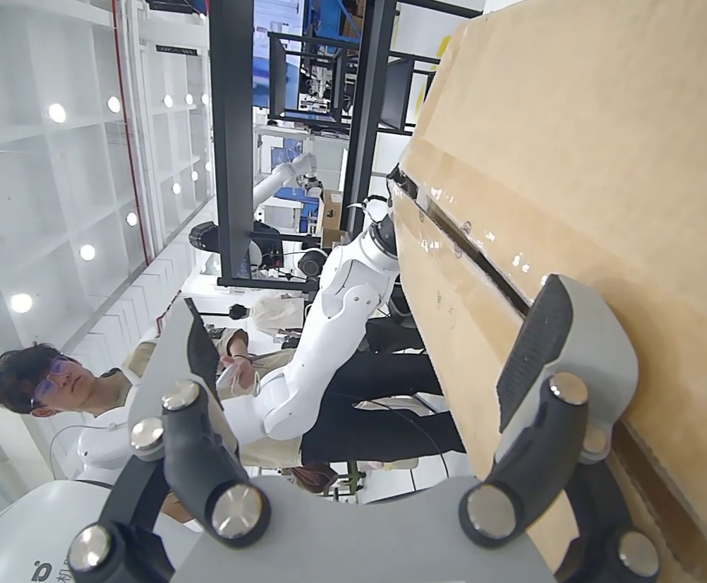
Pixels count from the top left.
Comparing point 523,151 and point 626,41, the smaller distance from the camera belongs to point 626,41.
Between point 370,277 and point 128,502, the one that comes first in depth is point 128,502.
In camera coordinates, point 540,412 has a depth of 0.069 meters.
